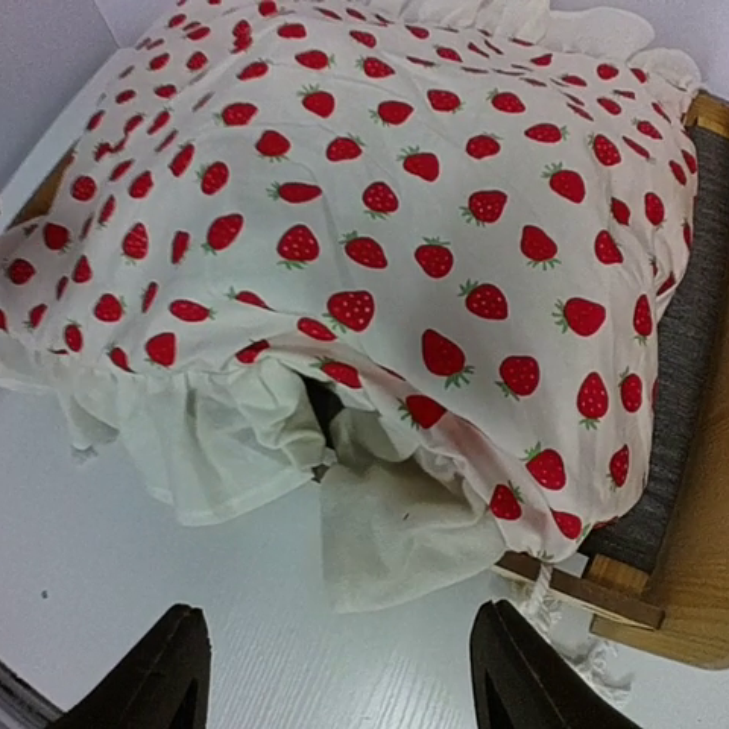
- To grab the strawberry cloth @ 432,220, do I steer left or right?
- Should be right.
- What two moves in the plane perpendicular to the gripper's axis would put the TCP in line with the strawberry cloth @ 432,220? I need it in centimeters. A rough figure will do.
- Move the gripper 4 centimeters right and 5 centimeters up.
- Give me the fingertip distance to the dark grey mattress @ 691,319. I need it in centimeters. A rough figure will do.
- Around 27 centimeters, I'd say.
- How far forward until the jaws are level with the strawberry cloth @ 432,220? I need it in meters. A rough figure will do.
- 0.15 meters from the fingertips.
